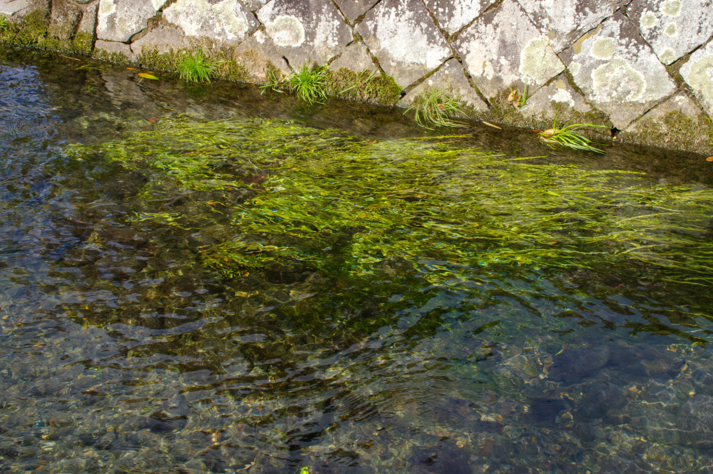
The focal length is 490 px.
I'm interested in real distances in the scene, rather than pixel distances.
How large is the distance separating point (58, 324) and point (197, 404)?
76cm

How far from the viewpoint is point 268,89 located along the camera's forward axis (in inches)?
194

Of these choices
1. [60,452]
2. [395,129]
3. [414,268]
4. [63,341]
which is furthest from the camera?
[395,129]

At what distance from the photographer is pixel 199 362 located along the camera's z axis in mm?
1941

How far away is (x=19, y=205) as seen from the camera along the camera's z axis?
2729 mm

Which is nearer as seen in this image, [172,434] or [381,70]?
[172,434]

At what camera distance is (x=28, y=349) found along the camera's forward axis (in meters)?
1.94

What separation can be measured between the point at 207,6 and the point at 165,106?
4.41ft

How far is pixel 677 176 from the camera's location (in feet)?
12.1

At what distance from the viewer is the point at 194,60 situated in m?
5.02

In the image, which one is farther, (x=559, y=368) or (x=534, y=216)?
(x=534, y=216)

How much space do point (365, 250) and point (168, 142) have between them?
1.86 metres

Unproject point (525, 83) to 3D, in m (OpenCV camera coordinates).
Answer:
(1.50, -1.36, 4.39)

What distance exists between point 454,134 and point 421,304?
2.33m

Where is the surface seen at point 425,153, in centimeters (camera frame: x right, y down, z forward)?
(52, -63, 372)

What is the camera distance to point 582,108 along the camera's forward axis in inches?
170

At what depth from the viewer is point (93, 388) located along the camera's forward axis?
1.81 m

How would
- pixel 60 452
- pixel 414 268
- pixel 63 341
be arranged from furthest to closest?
pixel 414 268
pixel 63 341
pixel 60 452

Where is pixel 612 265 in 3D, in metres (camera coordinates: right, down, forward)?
(1.31, 0.14, 2.53)

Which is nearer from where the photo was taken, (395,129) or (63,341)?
(63,341)

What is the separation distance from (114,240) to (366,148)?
1.93m

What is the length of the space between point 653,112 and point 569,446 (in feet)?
11.5

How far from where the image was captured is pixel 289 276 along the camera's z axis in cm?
240
